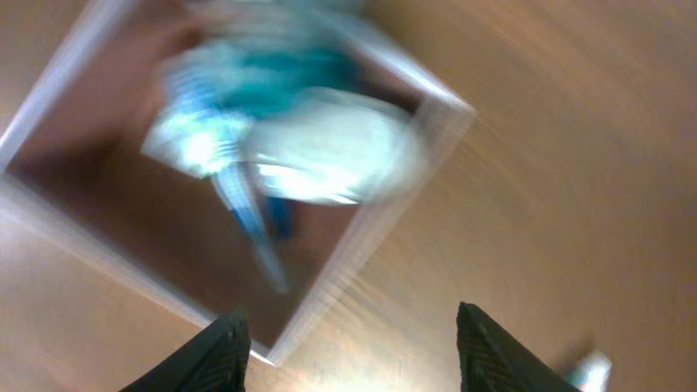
The surface at x=39, y=240 is at a depth of 275 millimeters.
The surface at x=107, y=250 lies at roughly 279 millimeters from the camera.
From where the picture was taken, the surface at x=48, y=69 is about 272 millimeters away.
A string stretched from the surface at x=48, y=69 to the surface at x=572, y=53 would measure 434 millimeters.
The depth at the surface at x=572, y=53 is 310 millimeters.
The vector from the surface at x=107, y=250 to the surface at x=338, y=345 has a length of 202 millimeters.
